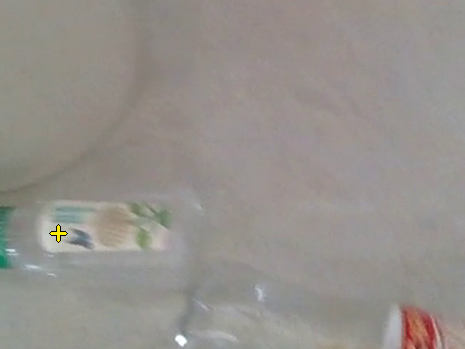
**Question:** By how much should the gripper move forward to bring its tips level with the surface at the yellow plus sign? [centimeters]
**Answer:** About 19.7 cm.

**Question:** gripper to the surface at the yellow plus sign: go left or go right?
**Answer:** My answer: left.

